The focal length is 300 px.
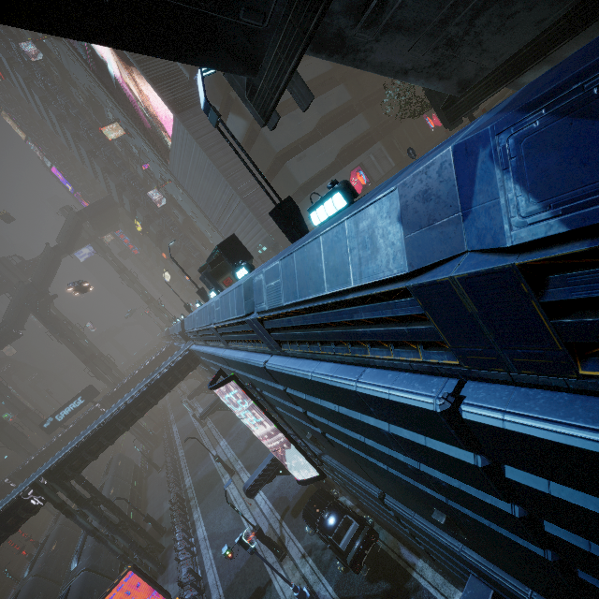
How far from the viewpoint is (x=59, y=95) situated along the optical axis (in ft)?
129

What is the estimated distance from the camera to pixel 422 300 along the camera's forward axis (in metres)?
3.02

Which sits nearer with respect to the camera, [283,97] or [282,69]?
[282,69]

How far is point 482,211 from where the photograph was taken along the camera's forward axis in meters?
2.43

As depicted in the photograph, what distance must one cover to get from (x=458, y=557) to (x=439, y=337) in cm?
782

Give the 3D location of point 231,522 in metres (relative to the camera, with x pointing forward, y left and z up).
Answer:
(22.88, 5.18, -17.05)

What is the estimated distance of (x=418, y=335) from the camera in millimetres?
3445

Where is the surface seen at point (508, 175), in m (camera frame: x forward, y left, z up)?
(2.15, -1.50, 0.89)

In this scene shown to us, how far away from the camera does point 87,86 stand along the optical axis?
120 ft

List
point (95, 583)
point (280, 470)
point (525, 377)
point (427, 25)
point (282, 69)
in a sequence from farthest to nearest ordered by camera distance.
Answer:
point (95, 583) > point (280, 470) > point (427, 25) > point (282, 69) > point (525, 377)

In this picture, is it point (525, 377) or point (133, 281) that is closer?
point (525, 377)

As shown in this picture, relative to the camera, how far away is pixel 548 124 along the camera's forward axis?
6.31 ft

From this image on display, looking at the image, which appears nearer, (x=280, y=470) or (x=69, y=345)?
(x=280, y=470)

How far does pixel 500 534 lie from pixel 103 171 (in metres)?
58.9

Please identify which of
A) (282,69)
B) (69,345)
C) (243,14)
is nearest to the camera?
(243,14)

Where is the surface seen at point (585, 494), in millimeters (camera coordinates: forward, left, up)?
(2691, -2569, -1754)

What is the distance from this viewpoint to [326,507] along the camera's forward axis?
53.5ft

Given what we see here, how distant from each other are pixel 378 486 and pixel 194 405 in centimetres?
5388

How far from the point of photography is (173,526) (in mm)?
27641

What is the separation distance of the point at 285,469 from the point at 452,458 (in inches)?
640

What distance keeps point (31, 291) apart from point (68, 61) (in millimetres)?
33323

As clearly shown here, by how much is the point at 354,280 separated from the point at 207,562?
87.0 feet

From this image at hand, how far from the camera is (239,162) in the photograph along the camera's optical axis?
85.8ft
